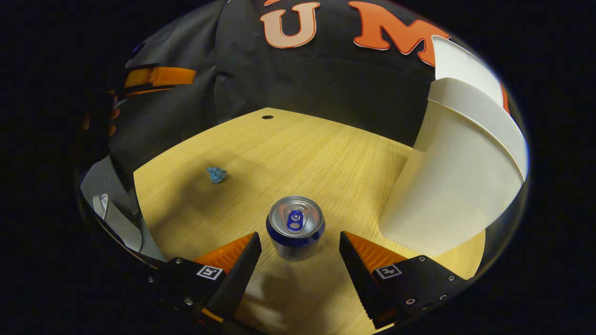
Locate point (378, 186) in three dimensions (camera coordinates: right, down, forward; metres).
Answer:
(0.174, 0.047, 0.298)

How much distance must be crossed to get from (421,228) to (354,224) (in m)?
0.115

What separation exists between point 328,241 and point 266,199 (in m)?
0.138

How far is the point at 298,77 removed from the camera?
544 mm

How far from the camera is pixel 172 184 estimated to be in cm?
28.4

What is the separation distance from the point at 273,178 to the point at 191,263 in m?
0.257

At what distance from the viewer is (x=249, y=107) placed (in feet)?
2.345

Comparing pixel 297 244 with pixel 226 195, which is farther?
pixel 226 195

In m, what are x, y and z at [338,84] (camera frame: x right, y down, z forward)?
(0.152, -0.356, 0.487)

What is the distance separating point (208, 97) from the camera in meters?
0.643

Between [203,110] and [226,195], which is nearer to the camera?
[226,195]

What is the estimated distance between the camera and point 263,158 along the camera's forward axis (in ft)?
1.228

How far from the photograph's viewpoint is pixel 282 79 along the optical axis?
57.6cm

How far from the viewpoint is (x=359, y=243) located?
0.367 feet

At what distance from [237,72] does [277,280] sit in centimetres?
87.1

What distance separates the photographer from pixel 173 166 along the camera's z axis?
1.114 ft

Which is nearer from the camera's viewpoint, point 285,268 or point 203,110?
point 285,268

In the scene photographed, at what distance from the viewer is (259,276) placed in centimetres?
15.3

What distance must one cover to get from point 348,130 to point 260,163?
35.4cm

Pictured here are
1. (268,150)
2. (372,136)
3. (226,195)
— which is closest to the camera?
(226,195)

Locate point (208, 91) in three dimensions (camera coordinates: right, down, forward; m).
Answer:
(-0.477, -0.464, 0.618)

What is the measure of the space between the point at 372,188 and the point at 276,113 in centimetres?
54.7

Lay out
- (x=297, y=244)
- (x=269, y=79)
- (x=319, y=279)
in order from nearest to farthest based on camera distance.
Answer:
(x=297, y=244)
(x=319, y=279)
(x=269, y=79)
